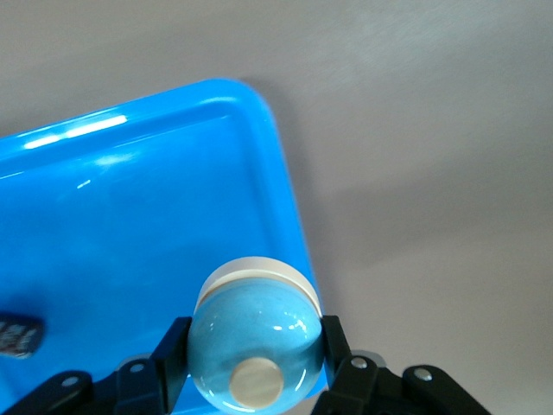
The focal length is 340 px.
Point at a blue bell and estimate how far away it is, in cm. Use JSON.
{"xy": [252, 347], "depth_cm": 12.3}
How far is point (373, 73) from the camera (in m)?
0.24
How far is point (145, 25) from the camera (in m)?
0.23
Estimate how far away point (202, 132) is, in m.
0.25
